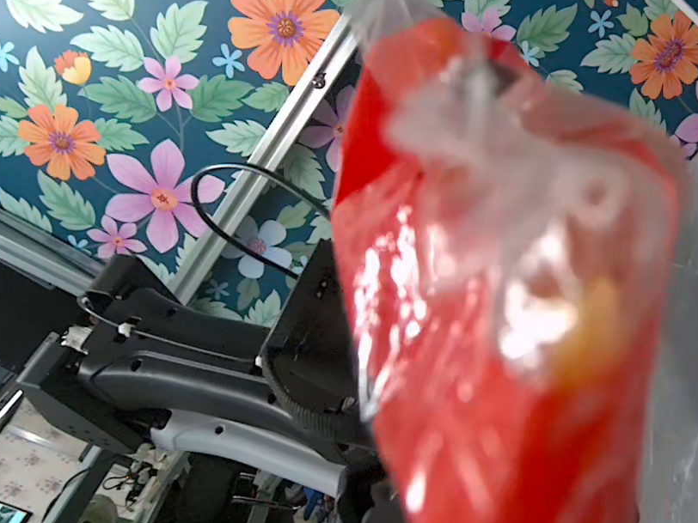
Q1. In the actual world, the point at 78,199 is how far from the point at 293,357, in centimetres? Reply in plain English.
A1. The point at 78,199 and the point at 293,357 sit about 62.5 centimetres from each other.

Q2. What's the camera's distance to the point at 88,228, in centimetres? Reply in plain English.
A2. The z-distance from the camera to the point at 88,228 is 84.6 centimetres.

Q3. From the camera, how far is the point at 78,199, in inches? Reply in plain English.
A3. Looking through the camera, the point at 78,199 is about 32.6 inches away.

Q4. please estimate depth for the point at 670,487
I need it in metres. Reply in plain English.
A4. The point at 670,487 is at a depth of 0.423 metres.

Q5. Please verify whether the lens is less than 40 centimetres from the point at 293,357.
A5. yes

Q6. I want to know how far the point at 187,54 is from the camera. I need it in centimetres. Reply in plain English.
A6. The distance from the camera to the point at 187,54 is 71.0 centimetres.

